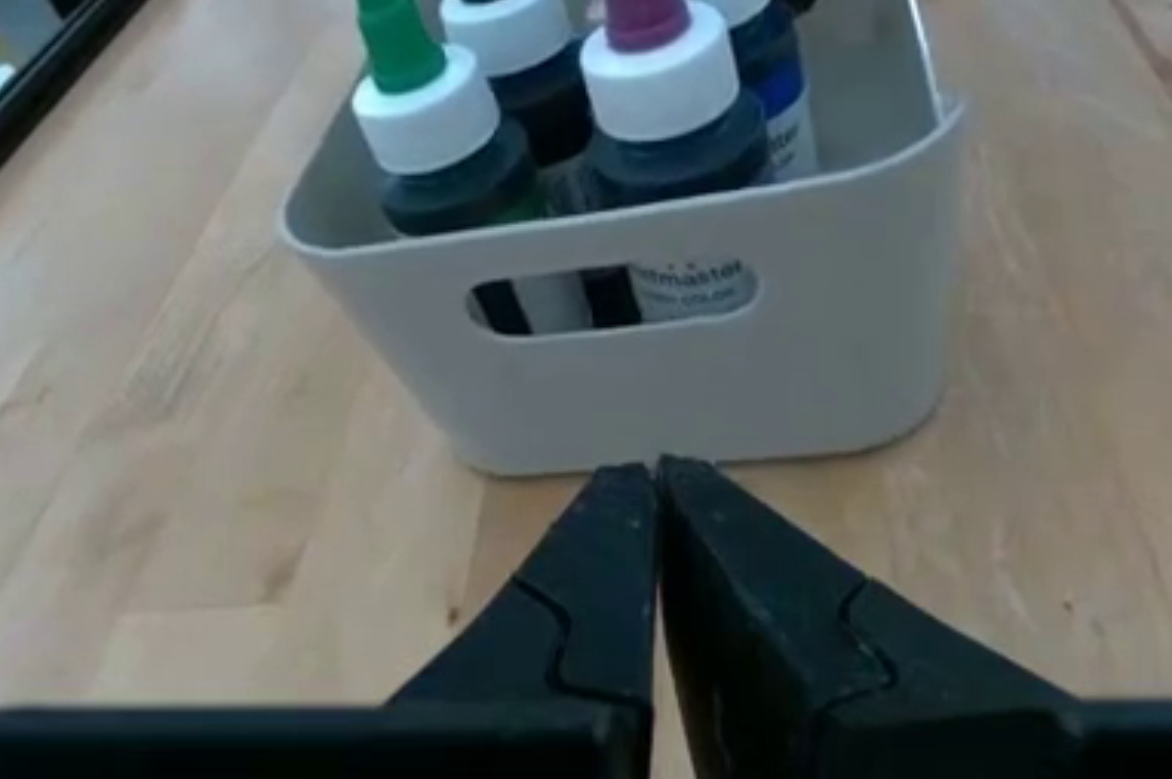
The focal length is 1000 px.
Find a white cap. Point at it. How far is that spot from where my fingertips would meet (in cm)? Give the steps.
Where the fingertips would meet: at (643, 485), depth ≈ 11.0 cm
White cap: at (431, 127), depth ≈ 19.4 cm
Forward = object depth - fingertip depth = 19.4 - 11.0 = 8.4 cm
Right of the fingertips ≈ -3.3 cm
Down from the fingertips ≈ -5.5 cm
Distance = √(forward² + right² + down²) = √(8.4² + (-3.3)² + (-5.5)²) = 10.6 cm
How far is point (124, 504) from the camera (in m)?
0.29
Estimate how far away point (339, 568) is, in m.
0.24
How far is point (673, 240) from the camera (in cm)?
18.5
